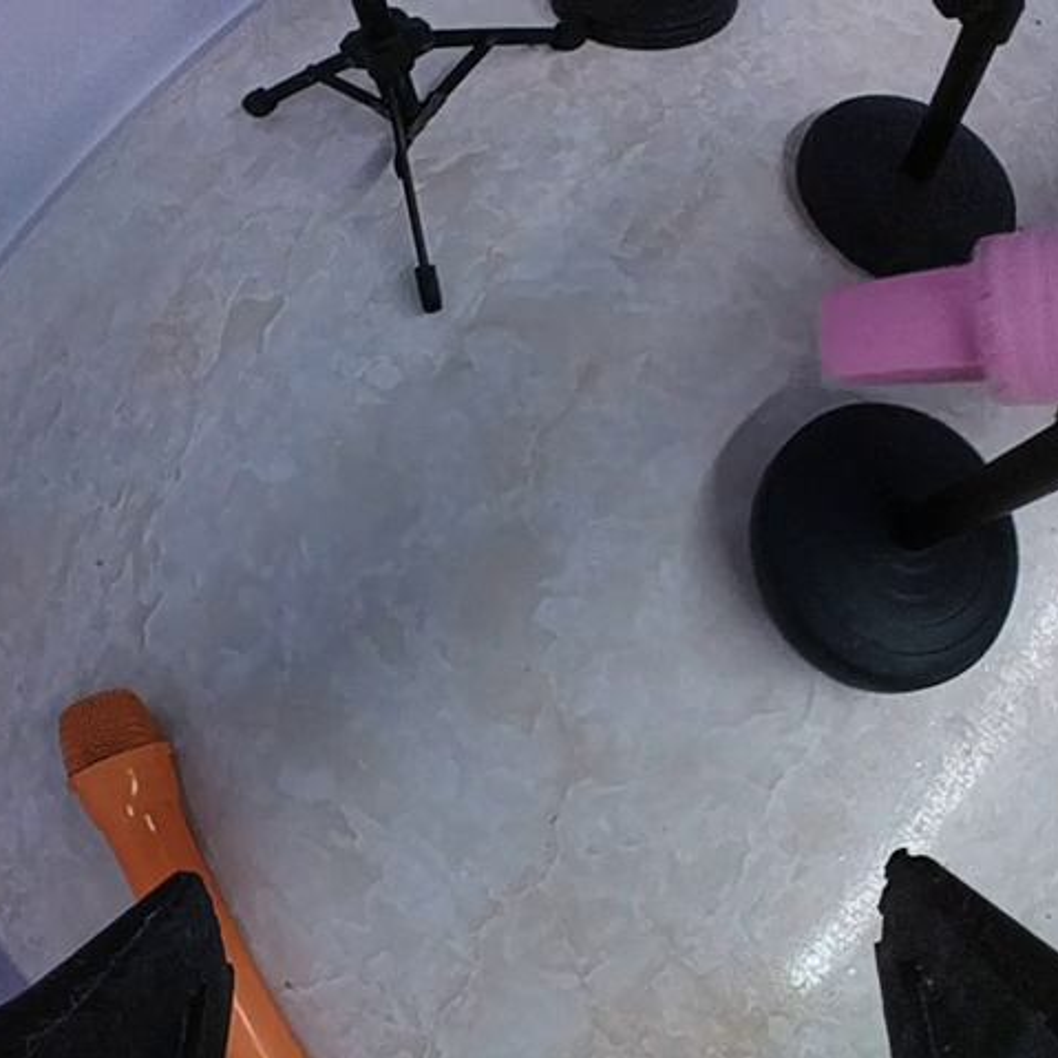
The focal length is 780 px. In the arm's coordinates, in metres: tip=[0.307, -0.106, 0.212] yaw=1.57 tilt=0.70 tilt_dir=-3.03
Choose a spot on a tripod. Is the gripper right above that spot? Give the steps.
Tripod: at (389, 38)
Going straight down, the gripper lands at: (602, 785)
Offset right in the picture ≈ -0.074 m
Offset up in the picture ≈ 0.308 m
Picture right, in the arm's axes = (cos(yaw), sin(yaw)) = (cos(1.57), sin(1.57)) = (0.001, 1.000)
Picture up, in the arm's axes = (-sin(yaw), cos(yaw)) = (-1.000, 0.001)
Move = offset right × picture right + offset up × picture up = -0.074 × (0.001, 1.000) + 0.308 × (-1.000, 0.001) = (-0.308, -0.074) m
Goal = tip + move = (0.307, -0.106) + (-0.308, -0.074) = (-0.001, -0.180) m
Distance to move = √((-0.308)² + (-0.074)²) = 0.317 m
Lined up (within 0.02 m)? 0.317 ≥ 0.02, so no
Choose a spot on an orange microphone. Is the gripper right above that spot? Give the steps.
Orange microphone: at (120, 760)
Going straight down, the gripper lands at: (602, 785)
Offset right in the picture ≈ -0.185 m
Offset up in the picture ≈ 0.007 m
Picture right, in the arm's axes = (cos(yaw), sin(yaw)) = (cos(1.57), sin(1.57)) = (0.001, 1.000)
Picture up, in the arm's axes = (-sin(yaw), cos(yaw)) = (-1.000, 0.001)
Move = offset right × picture right + offset up × picture up = -0.185 × (0.001, 1.000) + 0.007 × (-1.000, 0.001) = (-0.007, -0.185) m
Goal = tip + move = (0.307, -0.106) + (-0.007, -0.185) = (0.300, -0.291) m
Distance to move = √((-0.007)² + (-0.185)²) = 0.185 m
Lined up (within 0.02 m)? 0.185 ≥ 0.02, so no
